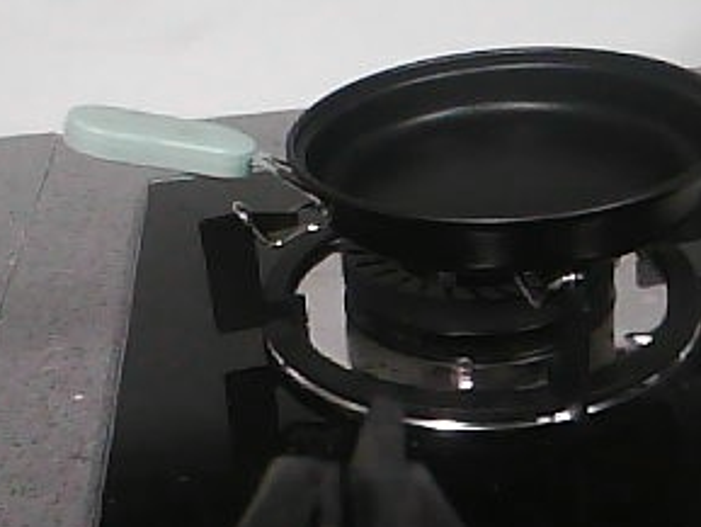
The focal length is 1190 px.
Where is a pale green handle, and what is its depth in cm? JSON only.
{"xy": [120, 134], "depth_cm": 39.4}
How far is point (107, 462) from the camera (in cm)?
42.4
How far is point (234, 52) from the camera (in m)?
0.721
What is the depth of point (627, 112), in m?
0.493
